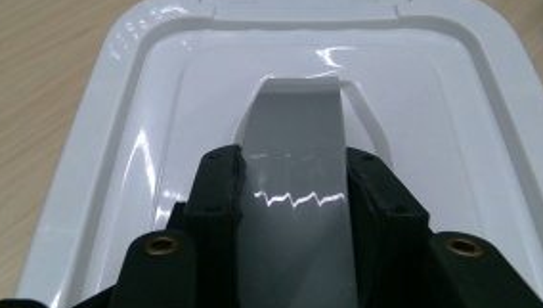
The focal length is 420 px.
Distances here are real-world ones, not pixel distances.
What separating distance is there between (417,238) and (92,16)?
385 mm

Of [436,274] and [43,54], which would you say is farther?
[43,54]

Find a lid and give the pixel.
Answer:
[461,113]

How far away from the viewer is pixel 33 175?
0.937 feet

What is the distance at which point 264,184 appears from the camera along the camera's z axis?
94mm

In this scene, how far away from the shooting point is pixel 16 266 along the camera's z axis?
9.88 inches

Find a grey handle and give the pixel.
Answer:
[297, 113]

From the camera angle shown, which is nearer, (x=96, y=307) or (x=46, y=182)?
(x=96, y=307)

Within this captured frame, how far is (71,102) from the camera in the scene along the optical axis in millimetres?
322

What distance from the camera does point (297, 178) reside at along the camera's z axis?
9.5cm

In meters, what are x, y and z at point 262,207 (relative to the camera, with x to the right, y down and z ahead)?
(-0.002, 0.012, 0.091)

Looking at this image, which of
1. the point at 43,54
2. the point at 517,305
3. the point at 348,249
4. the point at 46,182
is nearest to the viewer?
the point at 517,305

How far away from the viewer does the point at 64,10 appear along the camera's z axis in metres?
0.38

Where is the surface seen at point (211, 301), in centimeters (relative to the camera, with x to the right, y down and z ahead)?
(-1.2, 2.8, 7.9)

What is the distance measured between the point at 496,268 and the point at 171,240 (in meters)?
0.05

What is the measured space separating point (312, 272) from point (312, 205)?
15 millimetres

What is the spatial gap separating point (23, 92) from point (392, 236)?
13.48 inches

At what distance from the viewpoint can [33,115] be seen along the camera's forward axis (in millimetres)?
314

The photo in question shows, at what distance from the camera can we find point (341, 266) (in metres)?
0.09
